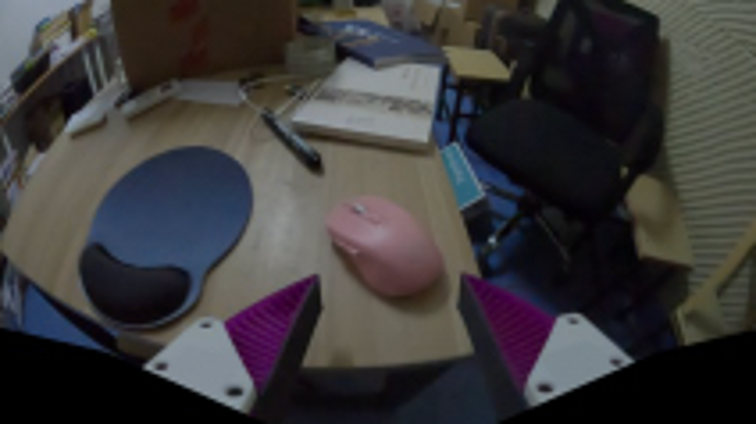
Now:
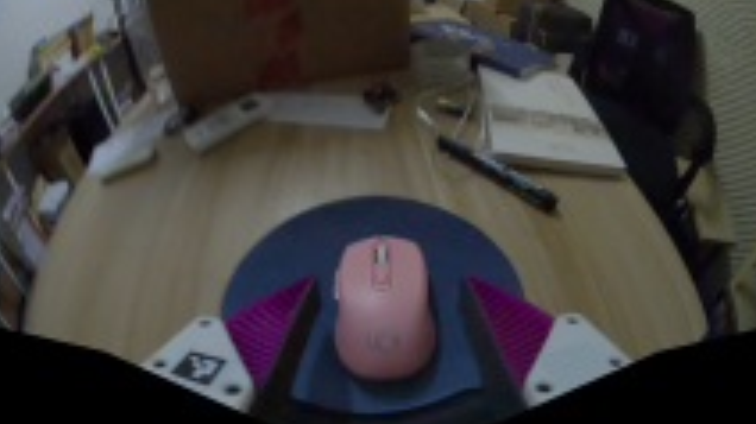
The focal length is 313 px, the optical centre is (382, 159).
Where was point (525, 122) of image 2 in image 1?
[342, 101]
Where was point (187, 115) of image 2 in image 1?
[131, 93]
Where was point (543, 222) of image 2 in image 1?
[304, 176]
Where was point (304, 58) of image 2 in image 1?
[210, 53]
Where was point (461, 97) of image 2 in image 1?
[306, 82]
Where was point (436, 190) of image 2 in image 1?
[241, 146]
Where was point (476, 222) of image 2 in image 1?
[251, 169]
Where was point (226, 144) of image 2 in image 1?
[145, 113]
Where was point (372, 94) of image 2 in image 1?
[244, 80]
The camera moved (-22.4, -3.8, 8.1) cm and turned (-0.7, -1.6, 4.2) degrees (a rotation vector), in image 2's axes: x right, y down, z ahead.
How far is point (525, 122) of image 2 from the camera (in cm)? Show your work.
Same point in image 1: (342, 101)
Lens distortion: too large to triangulate
Depth ≈ 34.9 cm
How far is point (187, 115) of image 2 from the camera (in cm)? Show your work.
Same point in image 1: (131, 93)
Lens distortion: too large to triangulate
Depth ≈ 41.9 cm
